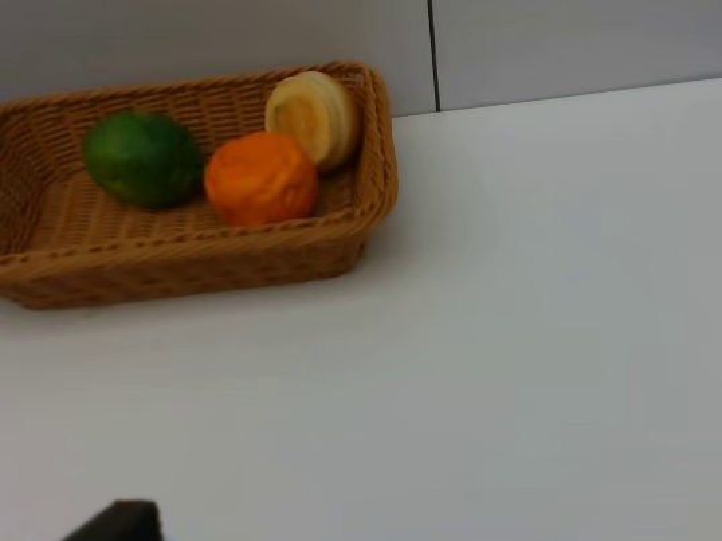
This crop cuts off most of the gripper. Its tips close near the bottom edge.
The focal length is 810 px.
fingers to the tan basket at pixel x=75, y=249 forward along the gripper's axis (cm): 36.7
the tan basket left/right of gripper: left
